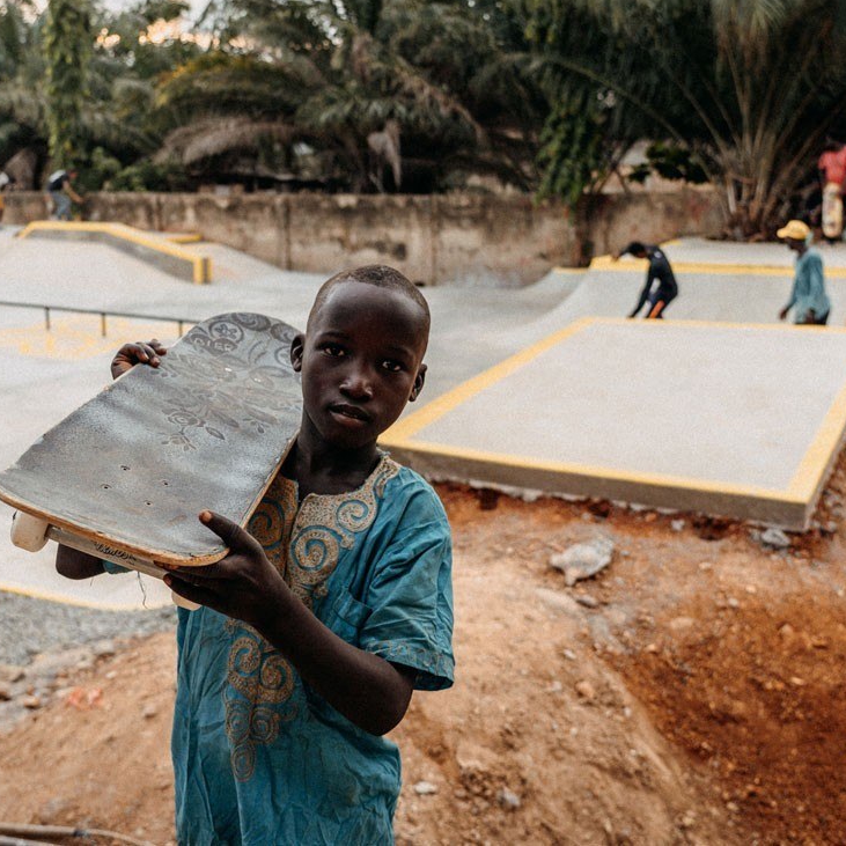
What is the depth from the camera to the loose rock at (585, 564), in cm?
455.1
